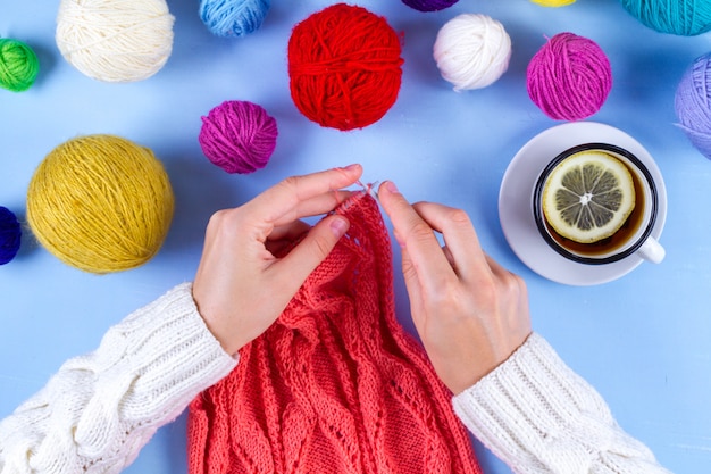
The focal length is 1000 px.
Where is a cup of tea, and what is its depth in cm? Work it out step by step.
Location: (597, 206)
Edge pixels: (542, 171), (665, 252)
Size in the image = sqrt((665 - 542)^2 + (252 - 171)^2) = 147 px
Real size ≈ 10.9 cm
Distance from the camera = focal length * real size / size in the image = 1000 * 10.9 / 147 = 74.1 cm
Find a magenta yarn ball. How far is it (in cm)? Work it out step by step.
Location: (569, 77)
Edge pixels: (553, 118), (584, 38)
Size in the image = sqrt((584 - 553)^2 + (118 - 38)^2) = 86 px
Real size ≈ 6.4 cm
Distance from the camera = focal length * real size / size in the image = 1000 * 6.4 / 86 = 74.4 cm
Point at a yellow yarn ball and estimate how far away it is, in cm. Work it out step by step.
Location: (100, 204)
Edge pixels: (27, 191), (172, 217)
Size in the image = sqrt((172 - 27)^2 + (217 - 191)^2) = 147 px
Real size ≈ 10.6 cm
Distance from the camera = focal length * real size / size in the image = 1000 * 10.6 / 147 = 72.1 cm
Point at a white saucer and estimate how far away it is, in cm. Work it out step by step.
Location: (524, 202)
Edge pixels: (549, 279), (579, 122)
Size in the image = sqrt((579 - 549)^2 + (279 - 122)^2) = 160 px
Real size ≈ 12.3 cm
Distance from the camera = focal length * real size / size in the image = 1000 * 12.3 / 160 = 76.9 cm
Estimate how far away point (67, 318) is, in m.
0.789
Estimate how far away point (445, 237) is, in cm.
67.4
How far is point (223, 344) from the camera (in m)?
0.690
